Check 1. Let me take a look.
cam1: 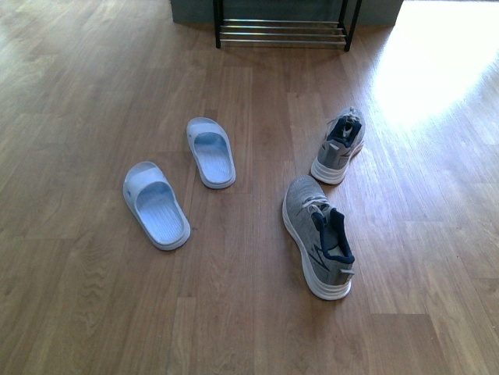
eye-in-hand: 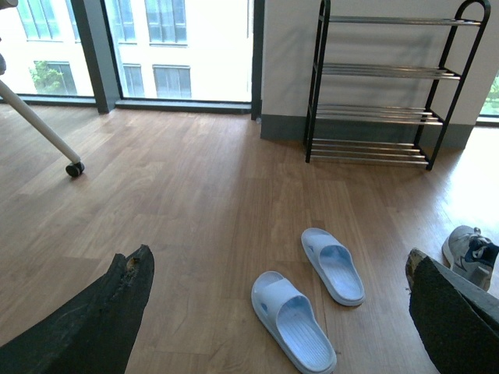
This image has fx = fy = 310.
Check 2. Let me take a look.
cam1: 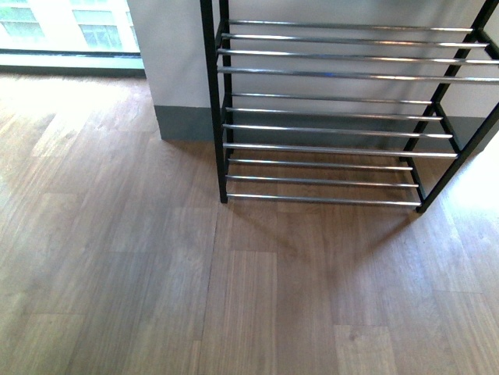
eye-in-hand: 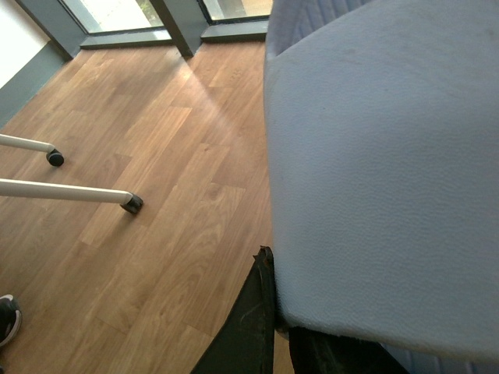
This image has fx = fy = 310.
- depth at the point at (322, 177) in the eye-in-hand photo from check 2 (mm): 67
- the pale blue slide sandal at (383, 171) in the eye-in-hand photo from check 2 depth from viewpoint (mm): 62
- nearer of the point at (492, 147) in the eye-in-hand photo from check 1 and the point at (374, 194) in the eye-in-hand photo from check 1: point at (374, 194) in the eye-in-hand photo from check 1
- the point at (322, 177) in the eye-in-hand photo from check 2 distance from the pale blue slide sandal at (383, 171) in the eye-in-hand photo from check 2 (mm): 12
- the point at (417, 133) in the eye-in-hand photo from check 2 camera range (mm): 63
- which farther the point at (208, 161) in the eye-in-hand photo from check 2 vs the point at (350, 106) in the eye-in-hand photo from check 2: point at (208, 161) in the eye-in-hand photo from check 2
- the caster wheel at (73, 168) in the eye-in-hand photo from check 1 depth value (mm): 1160
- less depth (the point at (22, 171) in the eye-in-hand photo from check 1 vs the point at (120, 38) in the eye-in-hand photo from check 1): point at (22, 171) in the eye-in-hand photo from check 1
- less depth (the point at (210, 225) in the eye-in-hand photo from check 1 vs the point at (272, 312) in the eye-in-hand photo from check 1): point at (272, 312) in the eye-in-hand photo from check 1
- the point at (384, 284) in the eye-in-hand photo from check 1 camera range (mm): 733
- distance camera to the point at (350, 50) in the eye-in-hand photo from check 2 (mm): 70
